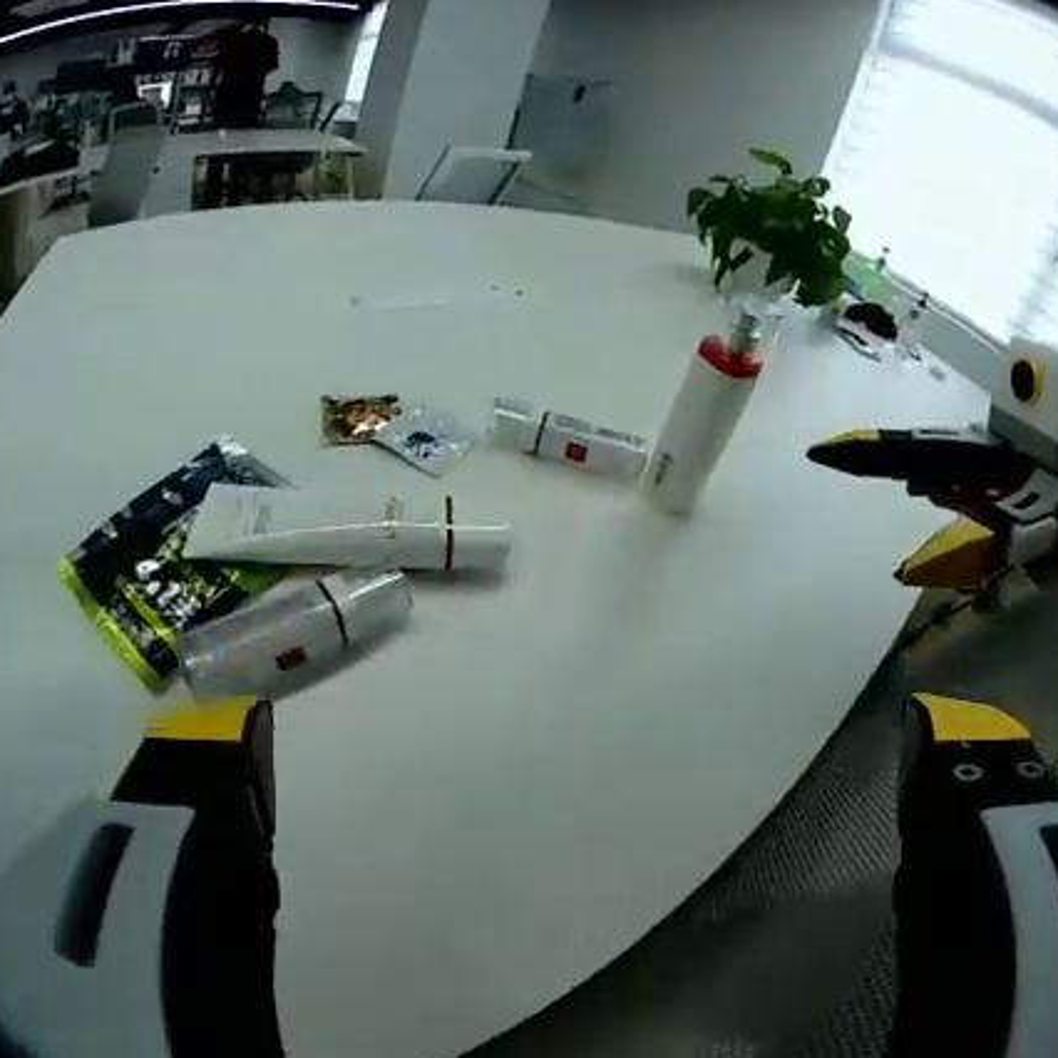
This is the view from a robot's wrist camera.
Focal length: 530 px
If this image had been mistakenly mirrored left-to-right, on which side of the white squeeze tube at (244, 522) would the red-capped bottle at (726, 366) appear, left or right?
Left
If this photo were printed on clear film and viewed from the back, would the white squeeze tube be on the right or left of the red-capped bottle at (726, 366)?
Right
To make the red-capped bottle at (726, 366) as far from the camera as the potted plant, which way would the red-capped bottle at (726, 366) need to move, away from the camera or toward the camera?
Away from the camera
Poking the potted plant so it moves away from the image's vertical centre line: right or left side?
Left
